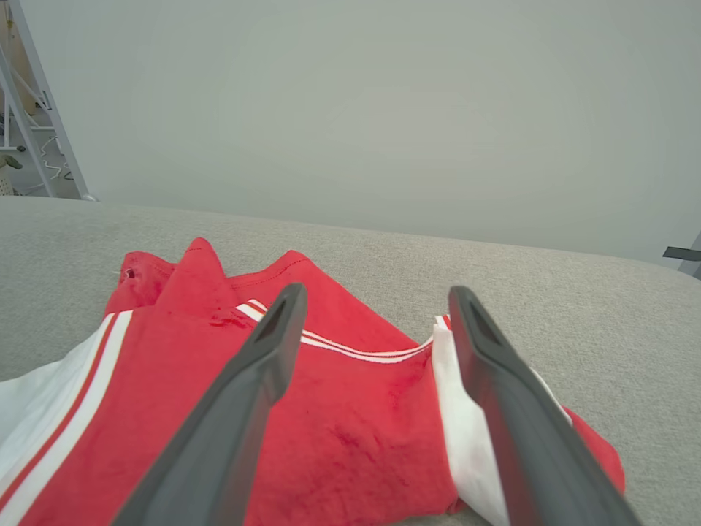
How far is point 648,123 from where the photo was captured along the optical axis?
0.48 meters

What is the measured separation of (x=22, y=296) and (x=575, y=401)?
0.43 meters

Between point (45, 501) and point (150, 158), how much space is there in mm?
695

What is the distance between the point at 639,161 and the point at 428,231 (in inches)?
13.25

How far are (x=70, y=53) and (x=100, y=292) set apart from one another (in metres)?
0.59

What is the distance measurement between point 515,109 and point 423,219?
22.6cm

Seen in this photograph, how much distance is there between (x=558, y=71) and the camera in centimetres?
47.6

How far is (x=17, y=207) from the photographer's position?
46.9 cm

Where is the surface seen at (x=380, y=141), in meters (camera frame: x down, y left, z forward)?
(-0.201, -0.049, 0.588)

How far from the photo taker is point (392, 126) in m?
0.57

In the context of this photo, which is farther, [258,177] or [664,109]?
[258,177]

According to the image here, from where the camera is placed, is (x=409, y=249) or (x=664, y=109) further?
(x=664, y=109)

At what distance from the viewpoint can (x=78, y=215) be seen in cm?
44.3

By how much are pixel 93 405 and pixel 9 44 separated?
9.552ft

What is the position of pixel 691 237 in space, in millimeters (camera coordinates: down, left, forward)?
(-41, -560, 551)

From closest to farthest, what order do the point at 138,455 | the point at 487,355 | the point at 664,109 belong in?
the point at 487,355
the point at 138,455
the point at 664,109

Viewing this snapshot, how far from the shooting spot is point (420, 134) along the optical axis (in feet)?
1.86

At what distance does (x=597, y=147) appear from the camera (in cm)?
51.6

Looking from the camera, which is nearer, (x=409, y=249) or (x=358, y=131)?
(x=409, y=249)

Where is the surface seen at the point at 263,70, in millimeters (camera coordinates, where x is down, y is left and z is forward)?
(-307, 138, 570)

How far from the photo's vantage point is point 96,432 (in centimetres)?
17.4

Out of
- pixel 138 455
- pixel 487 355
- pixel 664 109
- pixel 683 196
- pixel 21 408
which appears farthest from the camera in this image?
pixel 683 196

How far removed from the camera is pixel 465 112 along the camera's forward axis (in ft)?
1.75
